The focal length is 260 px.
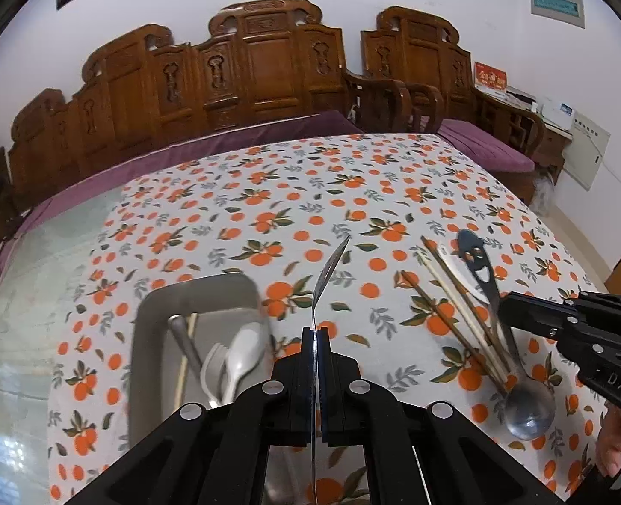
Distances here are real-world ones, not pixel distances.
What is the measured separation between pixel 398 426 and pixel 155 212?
49.0 cm

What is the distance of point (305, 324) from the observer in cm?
25.3

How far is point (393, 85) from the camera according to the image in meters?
0.660

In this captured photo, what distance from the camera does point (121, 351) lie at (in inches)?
8.98

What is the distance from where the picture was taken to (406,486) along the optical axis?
0.037m

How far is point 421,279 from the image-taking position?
0.286 metres

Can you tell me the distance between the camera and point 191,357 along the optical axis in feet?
0.738

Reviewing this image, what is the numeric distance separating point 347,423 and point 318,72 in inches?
52.02

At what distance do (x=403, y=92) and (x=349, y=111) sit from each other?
1.618ft

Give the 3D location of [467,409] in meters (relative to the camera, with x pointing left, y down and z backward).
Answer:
(-0.143, 0.140, -0.176)

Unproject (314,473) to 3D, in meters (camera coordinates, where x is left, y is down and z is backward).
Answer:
(-0.002, 0.169, -0.150)

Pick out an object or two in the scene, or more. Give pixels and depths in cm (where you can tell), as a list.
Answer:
- grey metal tray [154,312]: 22.6 cm
- carved wooden bench [246,72]: 97.5 cm
- metal spoon [330,261]
- fork [213,364]: 21.4 cm
- orange-print cloth [358,184]: 43.8 cm

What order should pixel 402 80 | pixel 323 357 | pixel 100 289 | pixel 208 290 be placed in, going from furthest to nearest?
pixel 402 80, pixel 100 289, pixel 208 290, pixel 323 357

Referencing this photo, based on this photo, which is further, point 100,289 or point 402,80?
point 402,80

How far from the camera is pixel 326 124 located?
101.4 cm

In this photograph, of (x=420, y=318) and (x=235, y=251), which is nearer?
(x=420, y=318)

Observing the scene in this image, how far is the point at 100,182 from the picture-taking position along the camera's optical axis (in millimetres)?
875

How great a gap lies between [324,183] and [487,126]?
1.320 meters
